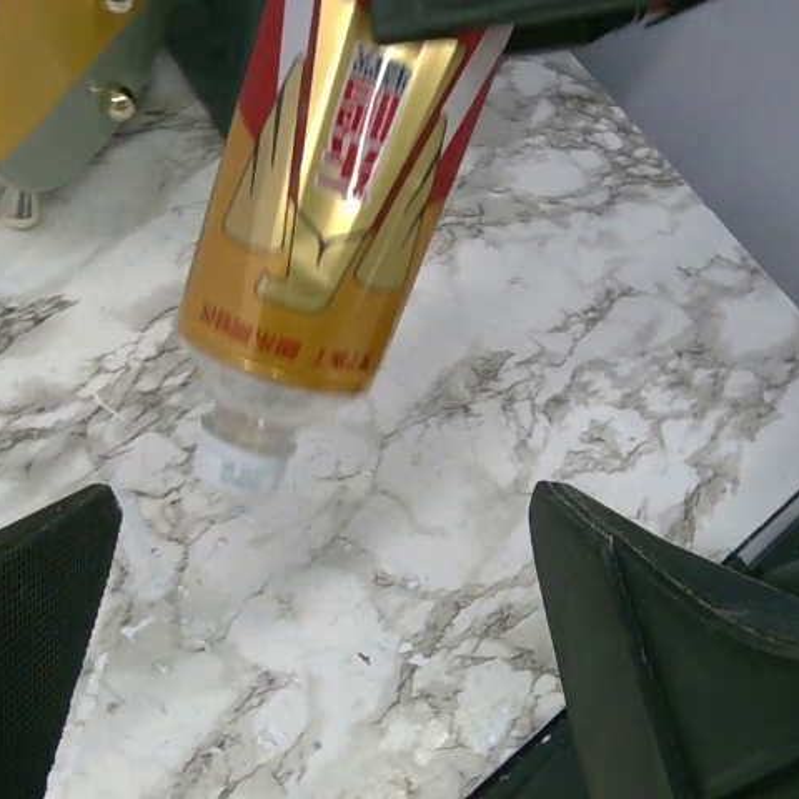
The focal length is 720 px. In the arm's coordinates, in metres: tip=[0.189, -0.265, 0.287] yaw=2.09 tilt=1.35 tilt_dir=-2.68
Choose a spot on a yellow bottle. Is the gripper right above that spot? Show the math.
Yellow bottle: pixel (358, 109)
Going straight down, the gripper lands at: (212, 666)
Offset right in the image ≈ 0.006 m
Offset up in the image ≈ 0.100 m
Image right, in the arm's axes = (cos(yaw), sin(yaw)) = (cos(2.09), sin(2.09)) = (-0.496, 0.868)
Image up, in the arm's axes = (-sin(yaw), cos(yaw)) = (-0.868, -0.496)
Move = offset right * image right + offset up * image up = 0.006 * (-0.496, 0.868) + 0.100 * (-0.868, -0.496) = (-0.090, -0.044) m
Goal = tip + move = (0.189, -0.265) + (-0.090, -0.044) = (0.099, -0.309) m
Length of the move = sqrt((-0.090)^2 + (-0.044)^2) = 0.100 m
Lined up (within 0.02 m)? 0.100 >= 0.02, so no
